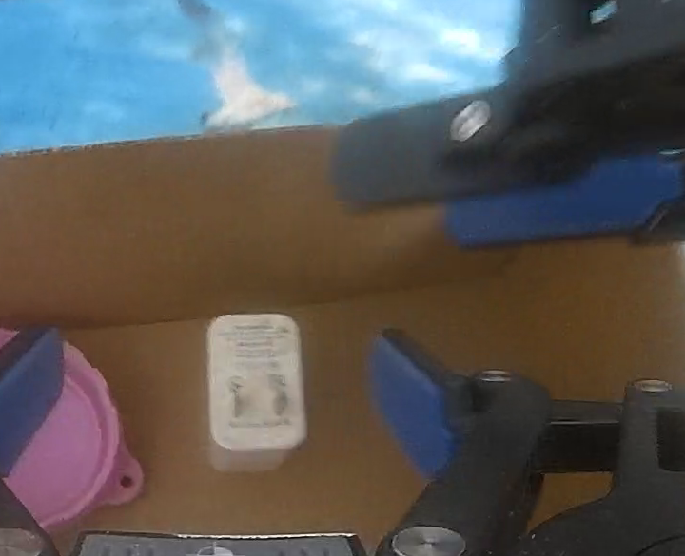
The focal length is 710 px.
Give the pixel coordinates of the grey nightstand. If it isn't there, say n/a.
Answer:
n/a
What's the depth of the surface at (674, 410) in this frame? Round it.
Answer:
9 centimetres.
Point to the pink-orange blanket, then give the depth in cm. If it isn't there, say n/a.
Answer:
n/a
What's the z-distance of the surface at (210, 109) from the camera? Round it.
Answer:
32 centimetres.
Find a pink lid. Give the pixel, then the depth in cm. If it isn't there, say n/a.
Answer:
(74, 441), 22 centimetres
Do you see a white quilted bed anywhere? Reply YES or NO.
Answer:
NO.
